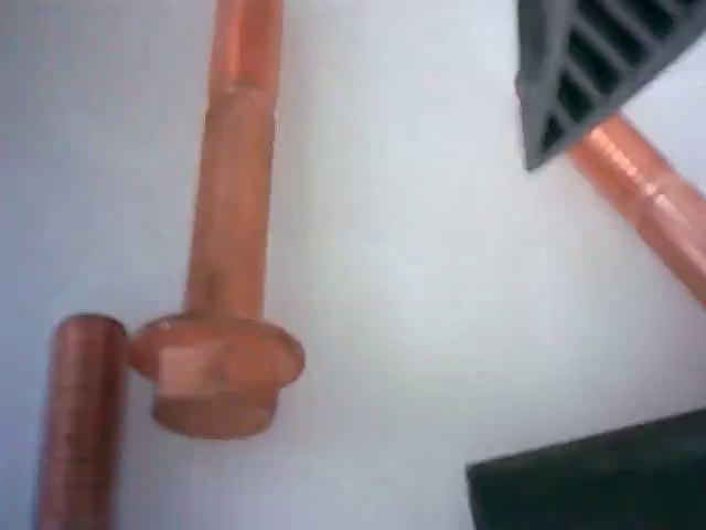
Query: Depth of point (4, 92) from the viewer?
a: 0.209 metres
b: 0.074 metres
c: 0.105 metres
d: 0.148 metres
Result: d
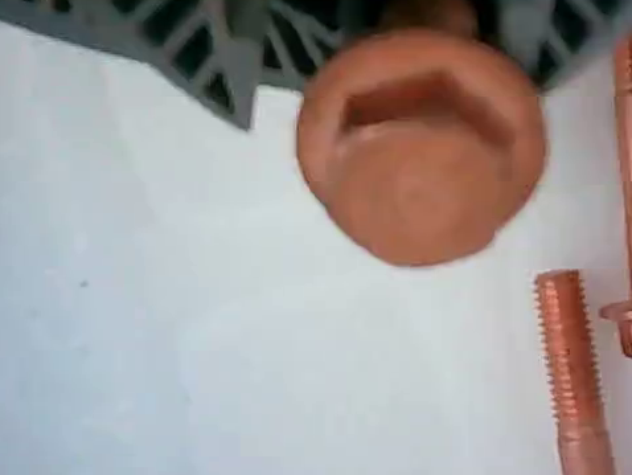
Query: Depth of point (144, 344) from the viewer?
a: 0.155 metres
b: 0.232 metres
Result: b
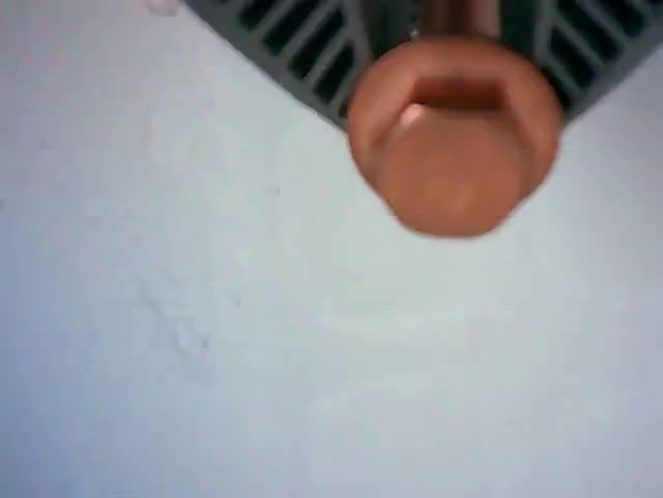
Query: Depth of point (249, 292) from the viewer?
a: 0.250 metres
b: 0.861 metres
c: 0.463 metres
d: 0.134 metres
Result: a
